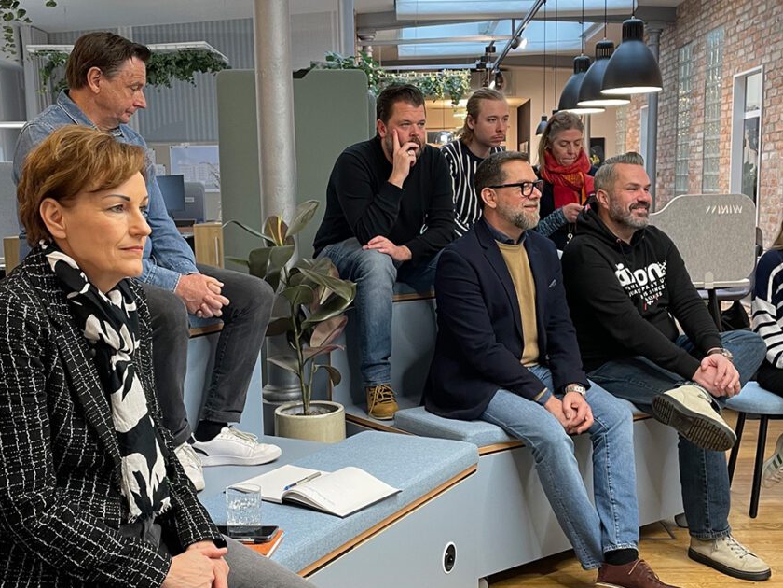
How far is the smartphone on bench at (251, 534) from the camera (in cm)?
197.2
